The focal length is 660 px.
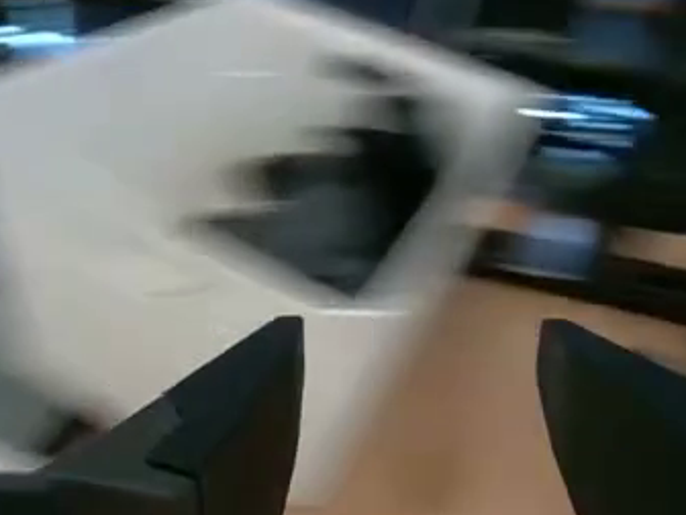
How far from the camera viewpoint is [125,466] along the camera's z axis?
61mm

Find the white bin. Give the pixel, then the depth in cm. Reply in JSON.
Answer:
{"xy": [197, 189], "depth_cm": 62.0}

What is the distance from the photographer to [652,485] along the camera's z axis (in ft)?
0.236

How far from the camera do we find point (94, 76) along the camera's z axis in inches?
18.83

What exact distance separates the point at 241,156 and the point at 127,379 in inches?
10.43

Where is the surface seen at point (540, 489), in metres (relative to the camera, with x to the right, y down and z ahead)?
(0.142, 0.167, 0.479)

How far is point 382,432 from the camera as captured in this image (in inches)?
20.44

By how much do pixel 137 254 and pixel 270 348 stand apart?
30.0 cm

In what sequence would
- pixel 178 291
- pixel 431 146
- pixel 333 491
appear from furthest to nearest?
pixel 431 146, pixel 333 491, pixel 178 291

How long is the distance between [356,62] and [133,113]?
0.211 metres

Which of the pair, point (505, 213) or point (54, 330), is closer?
point (54, 330)

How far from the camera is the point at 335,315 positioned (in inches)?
12.66

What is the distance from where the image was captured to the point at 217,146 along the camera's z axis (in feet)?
2.076

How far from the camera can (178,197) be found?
1.974 ft

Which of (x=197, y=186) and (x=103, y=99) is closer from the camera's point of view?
(x=103, y=99)

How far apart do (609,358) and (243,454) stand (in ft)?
0.161

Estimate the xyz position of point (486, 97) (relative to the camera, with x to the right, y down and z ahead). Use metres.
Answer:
(0.126, -0.141, 0.577)

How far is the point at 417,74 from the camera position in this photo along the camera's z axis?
1.938ft
